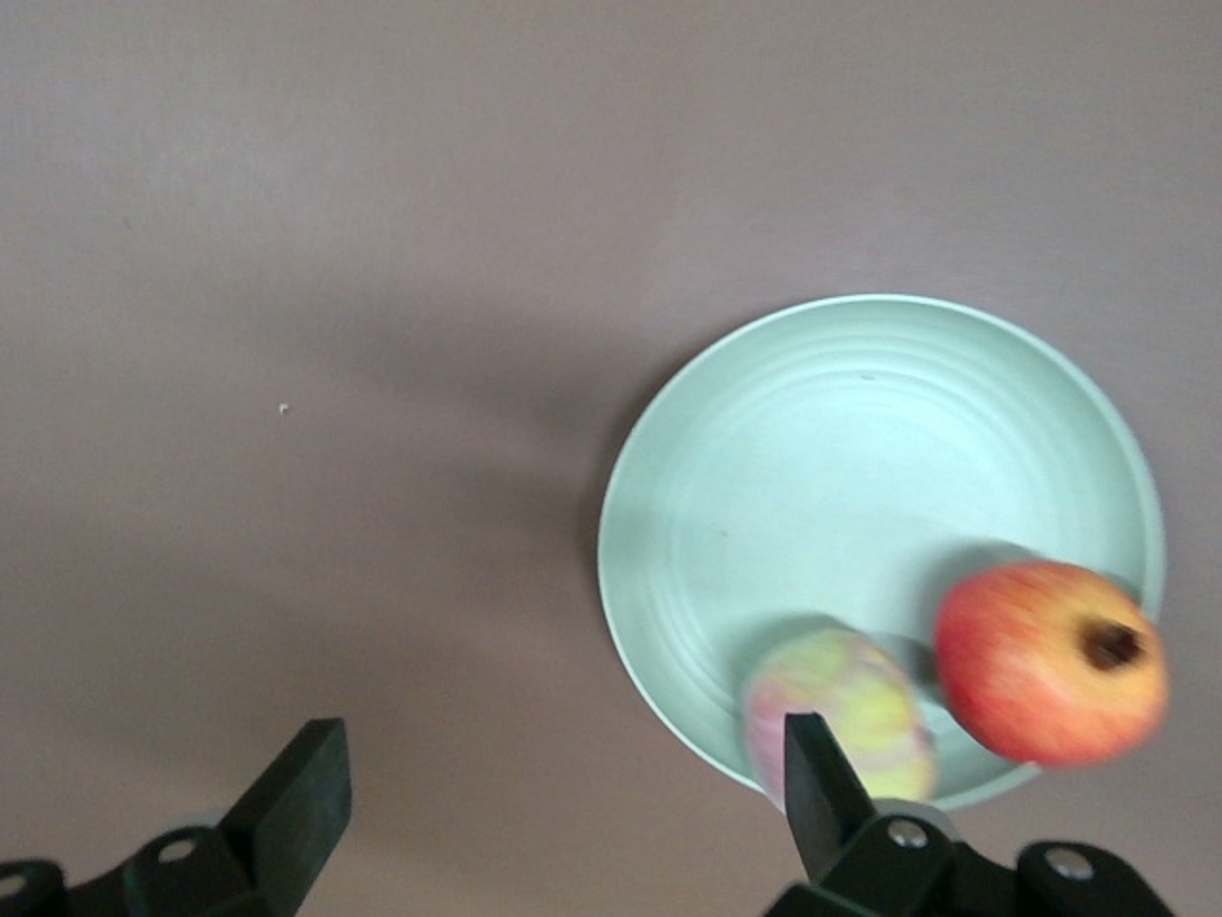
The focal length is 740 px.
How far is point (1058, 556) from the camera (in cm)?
30.9
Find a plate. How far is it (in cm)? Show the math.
Position in the image: (863, 449)
Edges: (602, 518), (1162, 575)
Size in pixels = √((1162 - 602)² + (575 - 518)²) = 563 px
Real size ≈ 22.7 cm
Depth = focal length × real size / size in pixels = 740 × 22.7 / 563 = 29.8 cm
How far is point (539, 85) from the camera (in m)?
0.325
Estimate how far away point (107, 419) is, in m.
0.388
